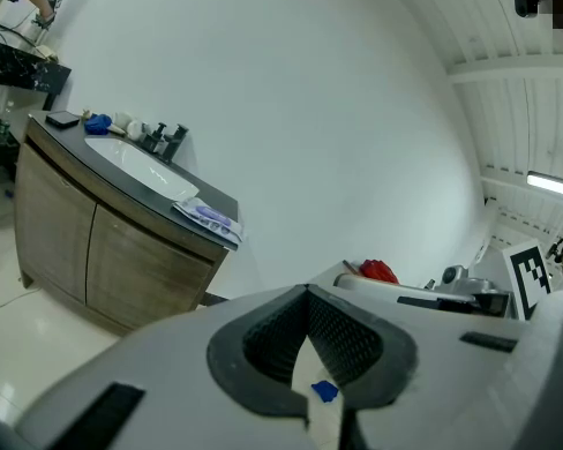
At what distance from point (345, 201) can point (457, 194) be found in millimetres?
1690

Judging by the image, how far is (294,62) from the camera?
2.197ft

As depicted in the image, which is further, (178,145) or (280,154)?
(280,154)

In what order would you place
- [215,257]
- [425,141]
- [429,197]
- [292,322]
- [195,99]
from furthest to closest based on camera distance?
1. [429,197]
2. [425,141]
3. [195,99]
4. [215,257]
5. [292,322]

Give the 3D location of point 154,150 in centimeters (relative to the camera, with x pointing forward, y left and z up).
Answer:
(65.4, 58.0, 31.3)

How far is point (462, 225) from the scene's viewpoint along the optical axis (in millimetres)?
1735

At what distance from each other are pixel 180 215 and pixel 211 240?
0.361ft

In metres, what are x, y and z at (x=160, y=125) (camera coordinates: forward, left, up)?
(0.632, 0.556, 0.427)

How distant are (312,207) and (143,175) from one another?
0.878m

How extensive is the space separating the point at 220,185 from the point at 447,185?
208.5 cm

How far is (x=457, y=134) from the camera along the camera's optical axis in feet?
3.652

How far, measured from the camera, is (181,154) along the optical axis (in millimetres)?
747

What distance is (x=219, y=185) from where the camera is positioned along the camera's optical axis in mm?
852

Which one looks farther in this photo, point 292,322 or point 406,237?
point 406,237

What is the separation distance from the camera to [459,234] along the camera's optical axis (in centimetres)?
180.8

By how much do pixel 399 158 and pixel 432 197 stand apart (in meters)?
0.678

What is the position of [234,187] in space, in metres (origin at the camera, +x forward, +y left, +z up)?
(0.875, 0.243, 0.190)

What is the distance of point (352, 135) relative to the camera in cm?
90.0

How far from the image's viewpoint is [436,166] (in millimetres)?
1180

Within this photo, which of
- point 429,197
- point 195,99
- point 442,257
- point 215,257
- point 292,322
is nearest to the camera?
point 292,322

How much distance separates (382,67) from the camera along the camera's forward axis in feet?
2.445

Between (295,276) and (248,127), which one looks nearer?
(248,127)

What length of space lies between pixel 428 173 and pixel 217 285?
189.3 centimetres
